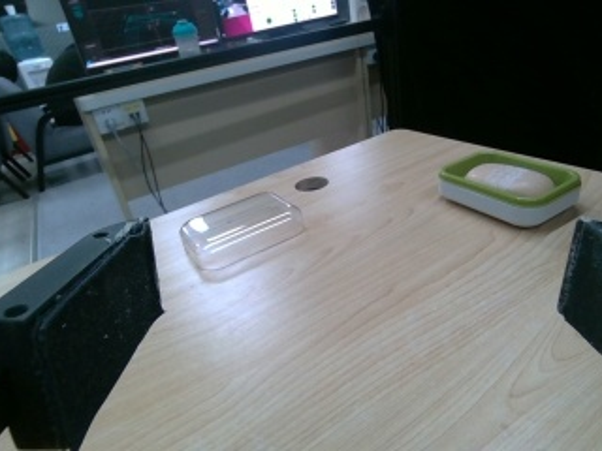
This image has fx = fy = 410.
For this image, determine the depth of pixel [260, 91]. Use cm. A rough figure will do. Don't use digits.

One hundred sixty-two centimetres

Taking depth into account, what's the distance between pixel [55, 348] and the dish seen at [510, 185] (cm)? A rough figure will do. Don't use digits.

Forty-five centimetres

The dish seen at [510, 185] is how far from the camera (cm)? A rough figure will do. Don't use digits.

Forty-three centimetres

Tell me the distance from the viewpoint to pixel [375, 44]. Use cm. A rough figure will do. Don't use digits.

One hundred sixty-six centimetres

